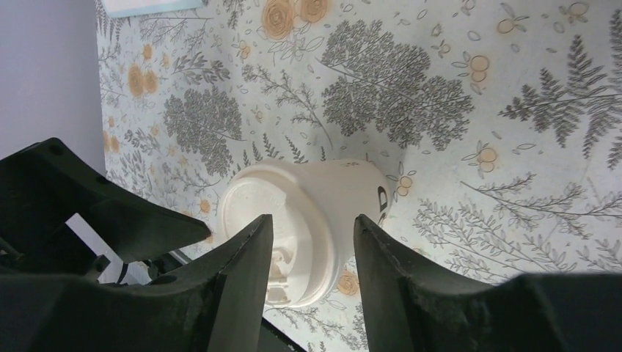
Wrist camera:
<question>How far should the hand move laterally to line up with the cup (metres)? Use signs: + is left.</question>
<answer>-0.001</answer>
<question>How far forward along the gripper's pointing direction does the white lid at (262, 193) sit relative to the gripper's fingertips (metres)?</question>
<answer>0.024</answer>
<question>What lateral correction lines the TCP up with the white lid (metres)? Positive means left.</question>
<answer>+0.028</answer>
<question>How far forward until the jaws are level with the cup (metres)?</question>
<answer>0.018</answer>
